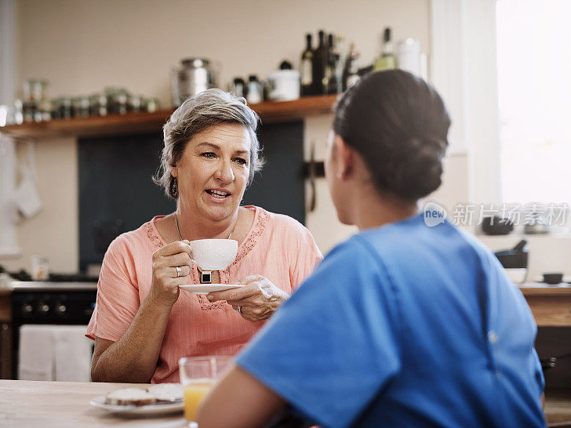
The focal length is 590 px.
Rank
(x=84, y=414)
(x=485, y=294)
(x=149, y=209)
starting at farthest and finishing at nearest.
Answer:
(x=149, y=209), (x=84, y=414), (x=485, y=294)

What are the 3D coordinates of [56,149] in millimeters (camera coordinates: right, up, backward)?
(-1648, 466, -4230)

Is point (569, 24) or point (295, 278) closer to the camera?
point (295, 278)

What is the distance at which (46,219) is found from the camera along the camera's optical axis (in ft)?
13.9

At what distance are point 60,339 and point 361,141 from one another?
9.37 ft

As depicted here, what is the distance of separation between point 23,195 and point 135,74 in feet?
3.93

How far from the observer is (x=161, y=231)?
5.63ft

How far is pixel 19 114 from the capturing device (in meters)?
4.14

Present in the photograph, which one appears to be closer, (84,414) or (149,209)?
(84,414)

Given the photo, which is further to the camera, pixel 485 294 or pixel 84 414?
pixel 84 414

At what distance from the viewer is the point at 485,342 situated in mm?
739

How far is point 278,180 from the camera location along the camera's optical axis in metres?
3.67

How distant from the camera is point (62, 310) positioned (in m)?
3.33

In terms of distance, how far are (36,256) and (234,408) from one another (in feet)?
11.8

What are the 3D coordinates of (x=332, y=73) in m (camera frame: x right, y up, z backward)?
(0.28, 0.83, -3.45)

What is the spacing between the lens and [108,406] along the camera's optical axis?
100 cm

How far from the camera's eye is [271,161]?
3679 mm

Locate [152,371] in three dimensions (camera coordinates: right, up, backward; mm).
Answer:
(-333, -394, -1471)

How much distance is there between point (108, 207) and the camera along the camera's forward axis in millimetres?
4028

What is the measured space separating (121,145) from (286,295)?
2874 mm

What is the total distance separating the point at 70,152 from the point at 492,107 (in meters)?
2.85

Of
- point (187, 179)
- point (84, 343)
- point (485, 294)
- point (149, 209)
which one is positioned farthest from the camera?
point (149, 209)

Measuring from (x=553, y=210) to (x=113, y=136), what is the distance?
2.83 m
